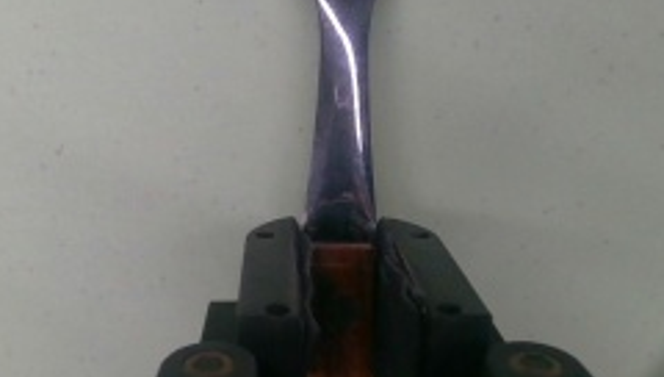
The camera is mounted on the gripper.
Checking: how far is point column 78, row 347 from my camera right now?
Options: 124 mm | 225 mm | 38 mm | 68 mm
124 mm
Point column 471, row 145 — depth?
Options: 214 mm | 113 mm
113 mm
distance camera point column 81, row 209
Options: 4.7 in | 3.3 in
4.7 in
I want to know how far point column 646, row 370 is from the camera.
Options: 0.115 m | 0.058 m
0.115 m
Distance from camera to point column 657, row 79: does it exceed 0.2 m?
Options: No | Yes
No
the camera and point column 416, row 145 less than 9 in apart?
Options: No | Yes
Yes
